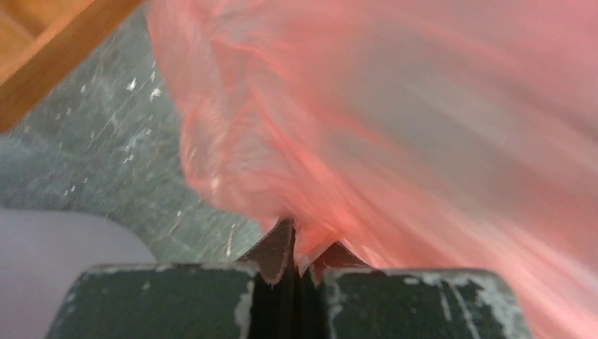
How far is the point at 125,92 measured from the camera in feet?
1.017

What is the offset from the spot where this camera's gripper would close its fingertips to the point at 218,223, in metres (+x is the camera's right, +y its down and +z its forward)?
(-0.086, 0.036, 0.166)

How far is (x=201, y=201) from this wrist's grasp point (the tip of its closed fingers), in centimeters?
19.5

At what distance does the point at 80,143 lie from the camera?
11.80 inches

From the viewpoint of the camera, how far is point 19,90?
0.887ft

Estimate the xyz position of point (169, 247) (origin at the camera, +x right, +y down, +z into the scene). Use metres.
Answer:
(-0.135, 0.077, 0.306)

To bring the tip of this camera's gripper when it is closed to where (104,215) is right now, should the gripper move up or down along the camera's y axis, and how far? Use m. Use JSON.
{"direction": "down", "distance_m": 0.025}

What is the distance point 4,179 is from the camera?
11.31 inches

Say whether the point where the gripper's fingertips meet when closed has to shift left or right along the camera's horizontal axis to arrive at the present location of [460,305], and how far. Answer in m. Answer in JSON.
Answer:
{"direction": "right", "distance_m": 0.018}

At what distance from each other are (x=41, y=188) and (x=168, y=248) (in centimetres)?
13.3

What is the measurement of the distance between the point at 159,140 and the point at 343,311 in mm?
323

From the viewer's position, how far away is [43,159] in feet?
0.964

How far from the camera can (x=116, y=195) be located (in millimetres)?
302

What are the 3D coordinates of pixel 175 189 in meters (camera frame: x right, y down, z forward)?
(-0.131, 0.019, 0.311)

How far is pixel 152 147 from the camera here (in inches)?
12.22

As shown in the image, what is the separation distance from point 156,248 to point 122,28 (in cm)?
22.9

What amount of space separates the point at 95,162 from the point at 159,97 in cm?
9.0

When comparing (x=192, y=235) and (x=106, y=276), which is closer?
(x=106, y=276)

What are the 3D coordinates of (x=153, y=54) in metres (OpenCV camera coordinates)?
(-0.157, -0.122, 0.316)

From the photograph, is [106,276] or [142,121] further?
[142,121]

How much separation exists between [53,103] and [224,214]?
0.201 meters

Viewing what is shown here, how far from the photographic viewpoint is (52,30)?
0.260m

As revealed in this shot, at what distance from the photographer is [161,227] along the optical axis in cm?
30.6

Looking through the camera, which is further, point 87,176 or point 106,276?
point 87,176

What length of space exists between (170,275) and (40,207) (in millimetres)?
352
